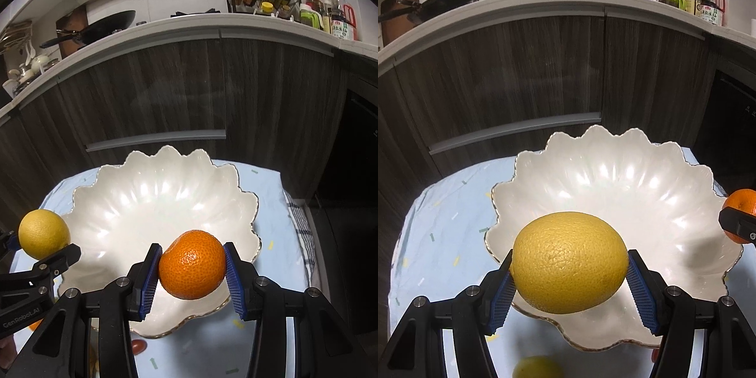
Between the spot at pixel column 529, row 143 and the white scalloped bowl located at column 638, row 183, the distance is 42.5cm.
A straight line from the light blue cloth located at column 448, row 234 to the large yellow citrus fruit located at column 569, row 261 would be 24.7cm long.
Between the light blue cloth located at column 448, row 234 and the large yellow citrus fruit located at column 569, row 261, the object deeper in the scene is the light blue cloth.
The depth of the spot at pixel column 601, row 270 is 7.5cm.
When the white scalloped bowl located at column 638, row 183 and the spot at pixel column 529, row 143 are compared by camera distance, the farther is the spot at pixel column 529, row 143.
